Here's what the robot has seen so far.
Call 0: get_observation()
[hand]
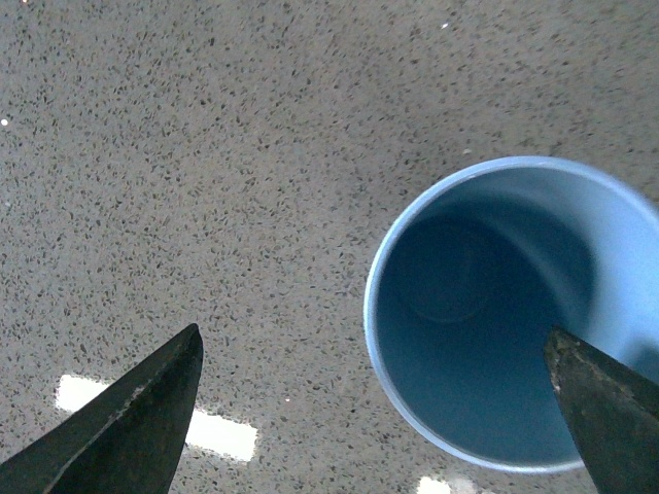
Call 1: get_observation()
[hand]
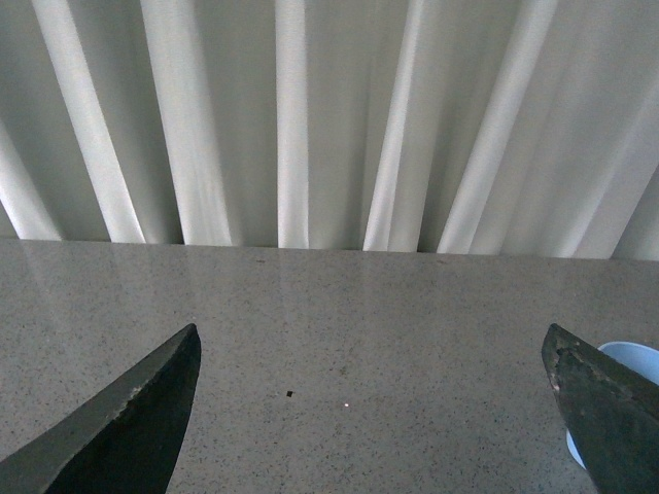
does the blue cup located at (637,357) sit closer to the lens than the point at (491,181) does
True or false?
True

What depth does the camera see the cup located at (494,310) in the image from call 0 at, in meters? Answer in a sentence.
The camera sees the cup located at (494,310) in the image from call 0 at a depth of 0.195 m.

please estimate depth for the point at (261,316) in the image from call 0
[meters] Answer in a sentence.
The z-distance from the camera to the point at (261,316) in the image from call 0 is 0.214 m.

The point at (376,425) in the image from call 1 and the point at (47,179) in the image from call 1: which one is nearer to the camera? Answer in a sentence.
Of the point at (376,425) in the image from call 1 and the point at (47,179) in the image from call 1, the one in front from the camera's view is the point at (376,425) in the image from call 1.

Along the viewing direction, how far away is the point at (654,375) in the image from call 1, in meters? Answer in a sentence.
The point at (654,375) in the image from call 1 sits 0.331 m from the camera.

